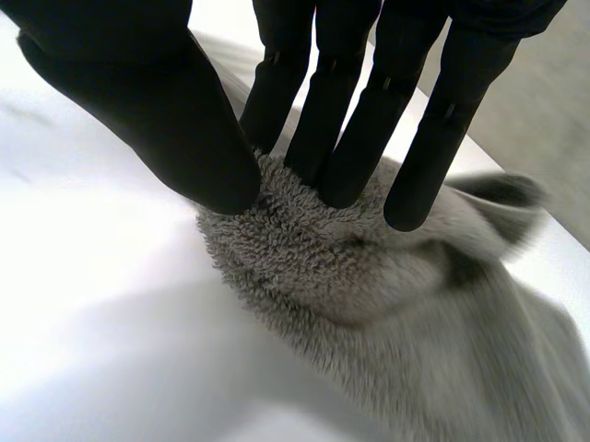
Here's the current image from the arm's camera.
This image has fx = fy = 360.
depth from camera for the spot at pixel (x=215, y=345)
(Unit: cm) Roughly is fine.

It's about 22 centimetres away.

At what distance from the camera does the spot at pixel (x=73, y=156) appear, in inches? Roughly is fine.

About 11 inches.

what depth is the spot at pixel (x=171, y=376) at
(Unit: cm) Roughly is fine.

20 centimetres or so.

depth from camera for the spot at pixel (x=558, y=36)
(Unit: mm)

It's about 555 millimetres away.

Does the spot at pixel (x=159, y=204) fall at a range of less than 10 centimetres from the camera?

nope

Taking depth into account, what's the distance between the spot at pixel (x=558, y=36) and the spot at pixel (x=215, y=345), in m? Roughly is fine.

Close to 0.67 metres.

